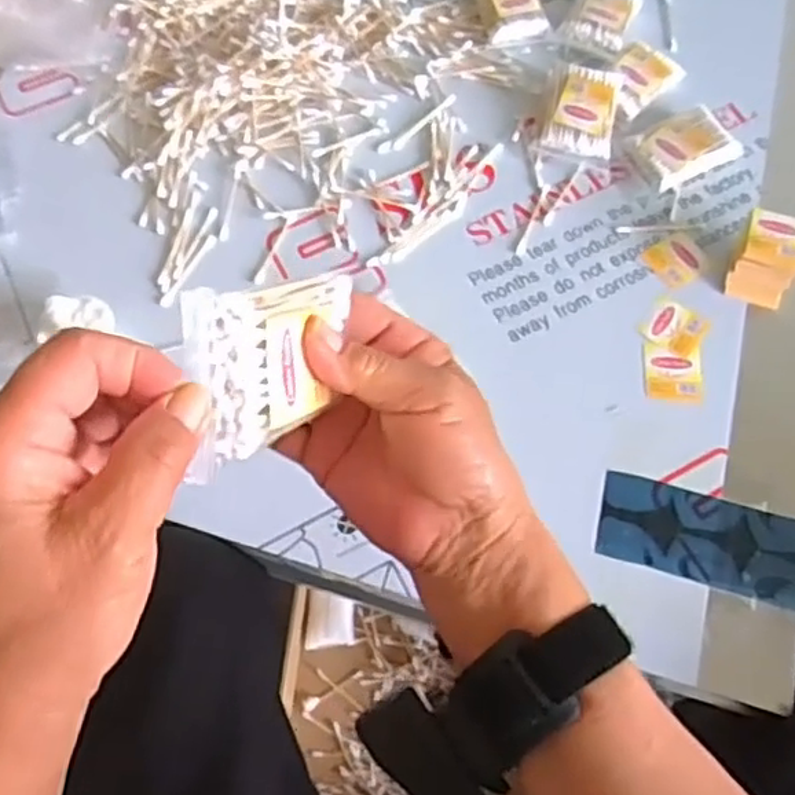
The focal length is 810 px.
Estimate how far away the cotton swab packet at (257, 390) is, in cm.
29.4
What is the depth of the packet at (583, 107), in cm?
68.4
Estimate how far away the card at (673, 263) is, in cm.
63.1
